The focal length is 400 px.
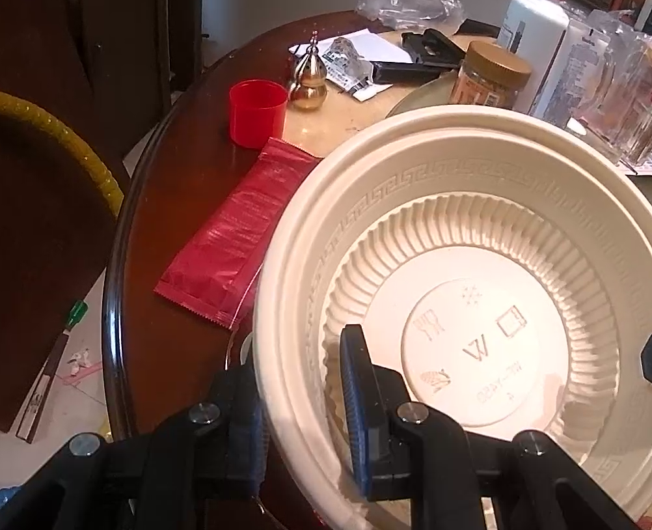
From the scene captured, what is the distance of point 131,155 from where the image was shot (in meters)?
1.269

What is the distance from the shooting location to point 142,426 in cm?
19.1

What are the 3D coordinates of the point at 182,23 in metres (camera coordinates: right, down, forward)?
(-0.561, -0.944, 1.297)

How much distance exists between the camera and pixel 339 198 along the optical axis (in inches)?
4.36

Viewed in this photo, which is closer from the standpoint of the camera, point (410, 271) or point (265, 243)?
point (410, 271)

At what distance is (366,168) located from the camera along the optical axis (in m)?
0.116

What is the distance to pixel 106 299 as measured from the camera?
23.4 centimetres

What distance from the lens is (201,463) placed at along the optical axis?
0.228ft

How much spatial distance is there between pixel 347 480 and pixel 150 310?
0.637 ft

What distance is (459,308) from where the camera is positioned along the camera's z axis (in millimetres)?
140

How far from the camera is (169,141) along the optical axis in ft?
1.070

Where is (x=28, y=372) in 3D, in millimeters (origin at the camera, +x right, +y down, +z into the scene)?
(-747, 293, 787)

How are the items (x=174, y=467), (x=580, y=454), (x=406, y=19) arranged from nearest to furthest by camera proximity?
(x=174, y=467), (x=580, y=454), (x=406, y=19)

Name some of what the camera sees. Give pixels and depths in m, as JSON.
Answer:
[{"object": "red packet", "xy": [228, 235], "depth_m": 0.259}, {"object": "gold gourd ornament", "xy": [310, 79], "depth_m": 0.363}, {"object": "red cup", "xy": [256, 111], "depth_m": 0.313}, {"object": "cream plastic bowl", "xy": [475, 261], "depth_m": 0.148}]

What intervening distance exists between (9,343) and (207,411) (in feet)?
3.207

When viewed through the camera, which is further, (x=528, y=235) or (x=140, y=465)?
(x=528, y=235)

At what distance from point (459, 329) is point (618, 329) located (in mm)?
65

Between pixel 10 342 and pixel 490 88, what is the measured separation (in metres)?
1.047
